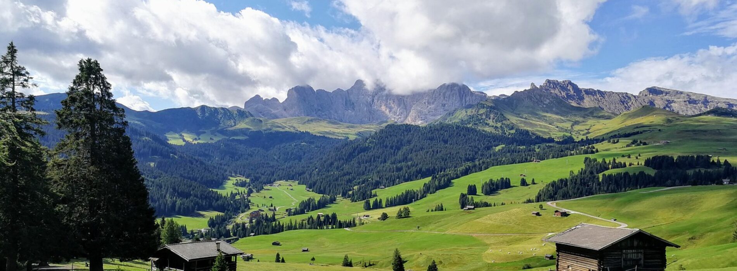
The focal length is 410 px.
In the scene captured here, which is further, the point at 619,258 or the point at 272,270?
the point at 272,270

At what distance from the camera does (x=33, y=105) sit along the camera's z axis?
139 ft

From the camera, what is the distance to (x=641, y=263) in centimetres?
4572

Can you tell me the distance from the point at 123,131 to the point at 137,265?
3634 cm

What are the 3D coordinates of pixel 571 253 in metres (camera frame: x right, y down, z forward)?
(24.57, 14.29, 49.09)

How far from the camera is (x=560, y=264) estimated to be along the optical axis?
50719 millimetres

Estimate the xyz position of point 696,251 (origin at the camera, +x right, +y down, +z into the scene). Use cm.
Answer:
(5767, 2040, 7125)

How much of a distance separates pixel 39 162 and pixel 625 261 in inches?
2394

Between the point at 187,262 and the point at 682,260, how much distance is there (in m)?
74.3

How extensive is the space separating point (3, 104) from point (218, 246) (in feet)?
92.1

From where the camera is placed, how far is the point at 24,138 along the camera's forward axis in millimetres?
39125

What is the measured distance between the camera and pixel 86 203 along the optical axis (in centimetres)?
4119

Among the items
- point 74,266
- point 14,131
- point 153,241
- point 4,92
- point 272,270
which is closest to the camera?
point 14,131

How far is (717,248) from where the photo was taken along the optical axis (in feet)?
224

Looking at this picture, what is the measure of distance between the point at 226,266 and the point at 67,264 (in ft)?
116

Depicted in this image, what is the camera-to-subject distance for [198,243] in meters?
55.5

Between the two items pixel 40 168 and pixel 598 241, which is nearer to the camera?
pixel 40 168

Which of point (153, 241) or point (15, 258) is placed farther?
point (153, 241)

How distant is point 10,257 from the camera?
1425 inches

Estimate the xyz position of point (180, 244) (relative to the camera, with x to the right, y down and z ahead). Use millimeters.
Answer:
(-24864, 14416, 53562)

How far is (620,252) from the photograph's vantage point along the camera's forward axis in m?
45.0

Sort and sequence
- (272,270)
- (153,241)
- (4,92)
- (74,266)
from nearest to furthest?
(4,92) < (153,241) < (74,266) < (272,270)

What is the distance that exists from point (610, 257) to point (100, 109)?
5740 centimetres
